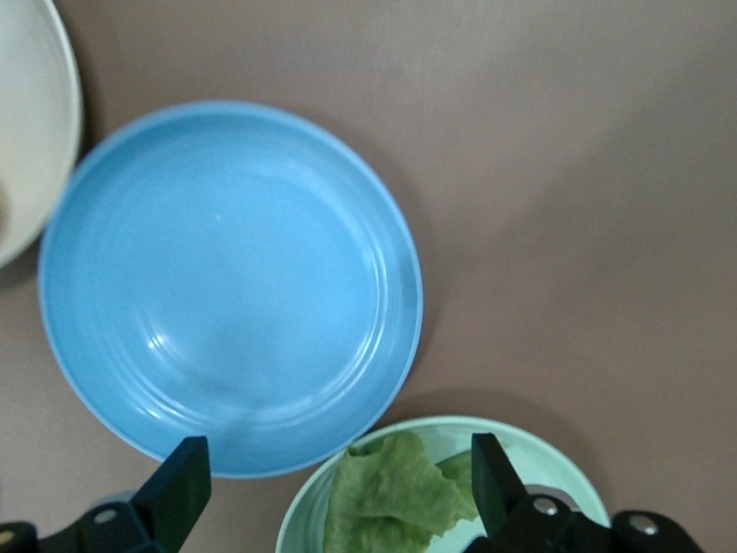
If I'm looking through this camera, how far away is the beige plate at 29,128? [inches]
9.0 in from the camera.
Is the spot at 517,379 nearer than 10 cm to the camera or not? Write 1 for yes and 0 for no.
0
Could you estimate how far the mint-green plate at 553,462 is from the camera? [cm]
Around 24.3 cm.
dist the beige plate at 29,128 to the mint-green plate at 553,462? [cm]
About 33.0 cm, straight-line.
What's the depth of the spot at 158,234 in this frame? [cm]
About 23.7 cm.
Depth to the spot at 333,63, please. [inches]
It's 9.0 in away.
